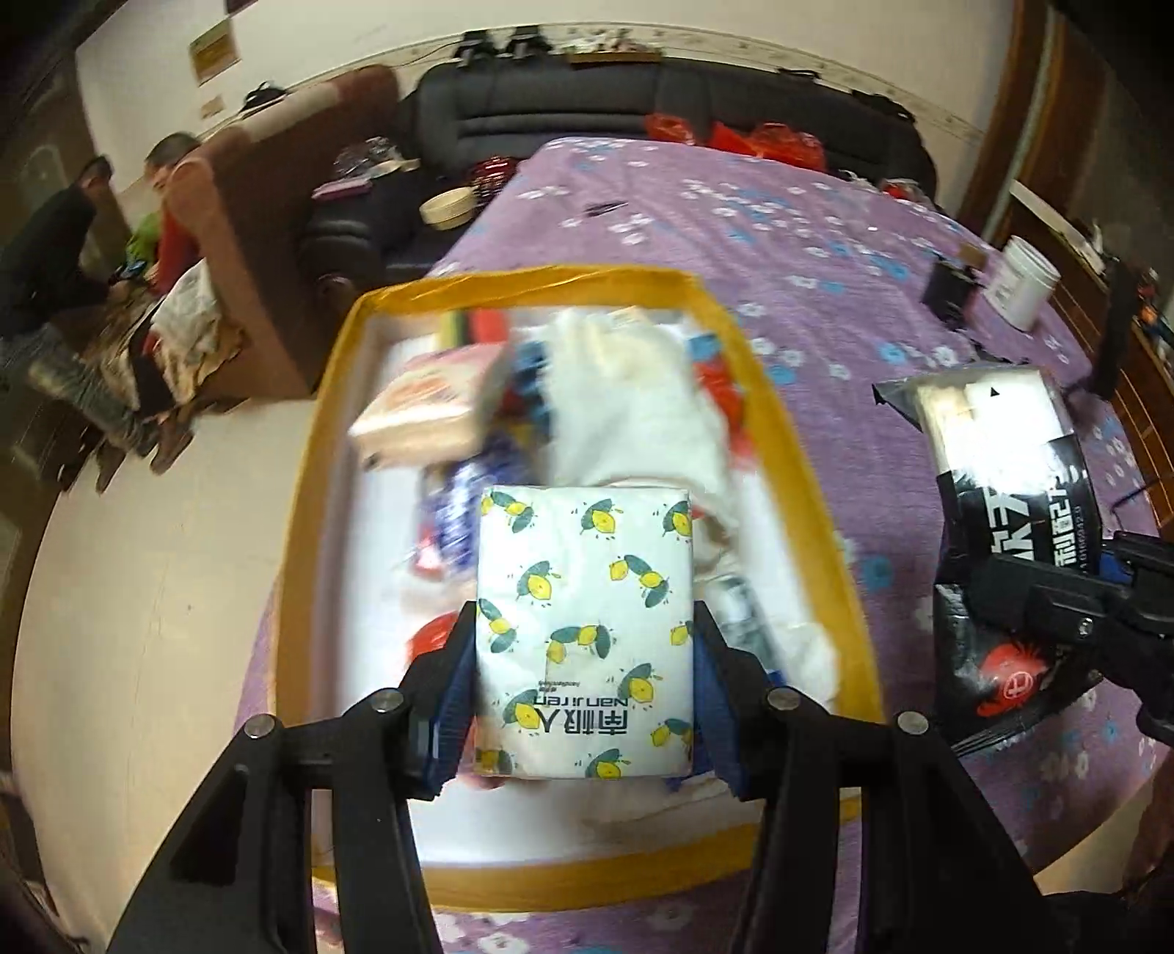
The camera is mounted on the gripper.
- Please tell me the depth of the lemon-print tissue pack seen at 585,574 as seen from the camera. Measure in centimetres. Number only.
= 10.4
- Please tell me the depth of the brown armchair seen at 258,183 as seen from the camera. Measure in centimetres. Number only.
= 71.6
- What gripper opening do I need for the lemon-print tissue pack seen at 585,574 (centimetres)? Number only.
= 5.0
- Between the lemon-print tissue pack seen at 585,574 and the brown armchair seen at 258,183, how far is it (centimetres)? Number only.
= 132.0
